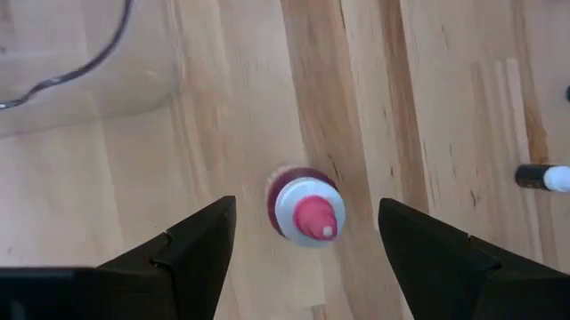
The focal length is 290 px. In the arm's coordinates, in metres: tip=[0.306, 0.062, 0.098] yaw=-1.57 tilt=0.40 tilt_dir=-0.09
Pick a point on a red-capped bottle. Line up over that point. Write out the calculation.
Red-capped bottle: pixel (304, 206)
Spot straight below the gripper: (313, 212)
Error right in the image: about -0.004 m
Error up in the image: about 0.003 m
Image right, in the arm's axes = (cos(yaw), sin(yaw)) = (cos(-1.57), sin(-1.57)) = (0.001, -1.000)
Image up, in the arm's axes = (-sin(yaw), cos(yaw)) = (1.000, 0.001)
Move = error right * image right + error up * image up = -0.004 * (0.001, -1.000) + 0.003 * (1.000, 0.001) = (0.003, 0.004) m
Target = tip + move = (0.306, 0.062) + (0.003, 0.004) = (0.309, 0.066) m
Length of the move = sqrt(0.003^2 + 0.004^2) = 0.005 m
Lined up before the move (within 0.02 m)? 0.005 < 0.02, so yes
